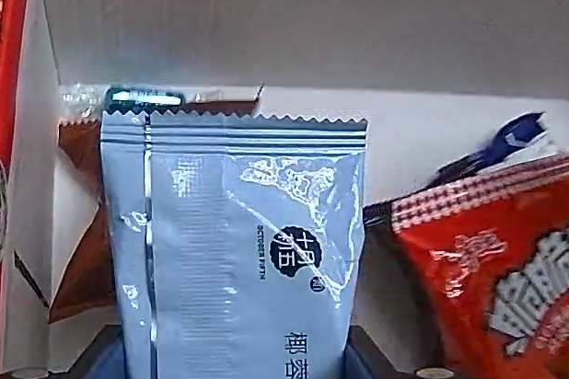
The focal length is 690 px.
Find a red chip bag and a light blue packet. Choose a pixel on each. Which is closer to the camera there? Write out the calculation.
Red chip bag: at (517, 255), depth ≈ 22.6 cm
Light blue packet: at (231, 217), depth ≈ 14.4 cm
Depths: 14.4 < 22.6
Closer to the camera: light blue packet
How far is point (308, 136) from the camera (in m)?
0.148
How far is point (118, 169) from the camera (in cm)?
14.5
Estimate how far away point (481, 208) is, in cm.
23.2
